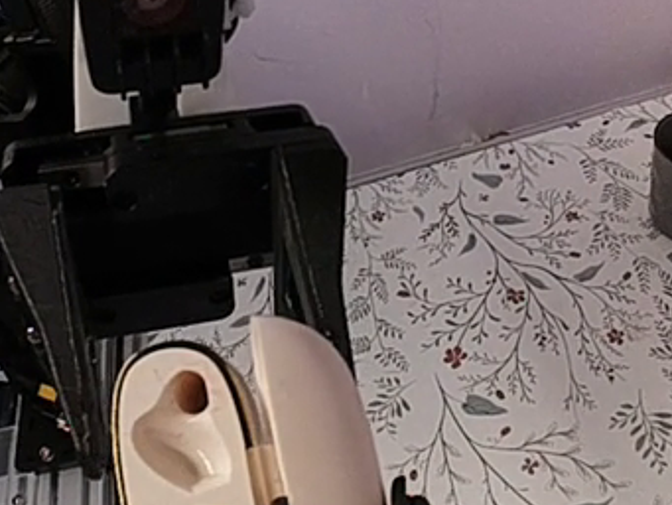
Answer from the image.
Along the camera's viewing axis, pixel x=475, y=66 is 27.3 inches out.
From where the picture was taken, pixel x=375, y=312 is about 22.0 inches away.
Relative to the camera, pixel x=564, y=243 sits at a depth of 22.3 inches.
